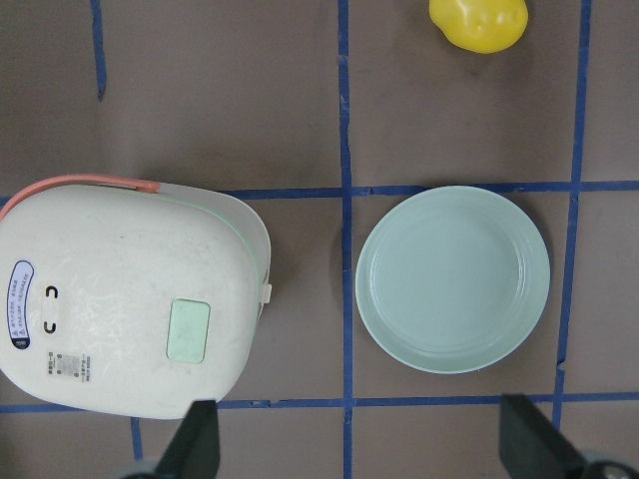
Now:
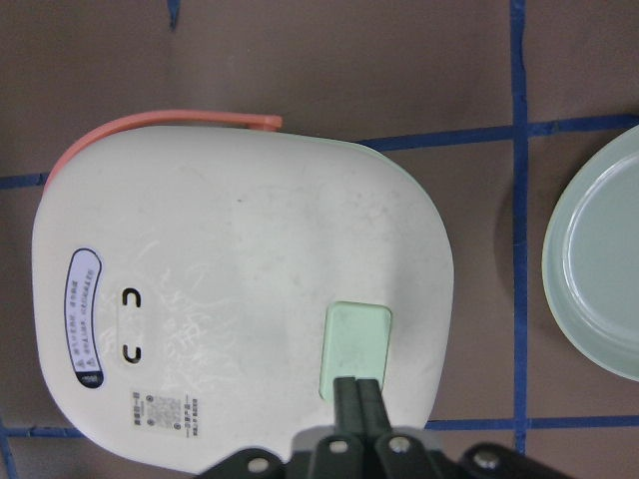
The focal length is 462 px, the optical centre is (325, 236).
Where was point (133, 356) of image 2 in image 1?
[50, 329]
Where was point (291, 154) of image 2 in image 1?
[155, 211]
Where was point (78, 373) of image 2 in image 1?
[13, 339]
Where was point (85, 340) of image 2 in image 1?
[19, 318]
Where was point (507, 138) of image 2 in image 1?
[338, 196]
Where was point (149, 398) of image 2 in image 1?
[58, 356]
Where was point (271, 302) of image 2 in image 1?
[138, 298]
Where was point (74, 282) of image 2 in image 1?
[15, 281]
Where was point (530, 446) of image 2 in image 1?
[355, 420]
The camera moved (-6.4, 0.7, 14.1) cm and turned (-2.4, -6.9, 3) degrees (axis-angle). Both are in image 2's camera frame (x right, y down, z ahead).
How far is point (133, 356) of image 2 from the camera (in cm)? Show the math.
In image 1: (50, 329)
Lens distortion: small
Without the rotation = (50, 329) rotated by (2.4, 6.9, -3) degrees = (127, 316)
Shift in y = 316 − 356 = -40 px
Pixels from centre = 316 − 236 = 80 px
Depth = (focal length × move down − pixels from centre × move ahead) ÷ shift = (462 × 0.7 − 80 × 14.1) ÷ (-40) = (323.4 − 1128) ÷ (-40) = -804.6 ÷ (-40) = 20.1 cm
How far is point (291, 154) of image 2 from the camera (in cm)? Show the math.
In image 1: (155, 211)
Lens distortion: small
Without the rotation = (155, 211) rotated by (2.4, 6.9, -3) degrees = (214, 200)
Shift in x = 214 − 291 = -77 px
Pixels from centre = 214 − 325 = -111 px
Depth = (focal length × move right − pixels from centre × move ahead) ÷ shift = (462 × (-6.4) − (-111) × 14.1) ÷ (-77) = (-2956.8 − (-1565.1)) ÷ (-77) = -1391.7 ÷ (-77) = 18.1 cm
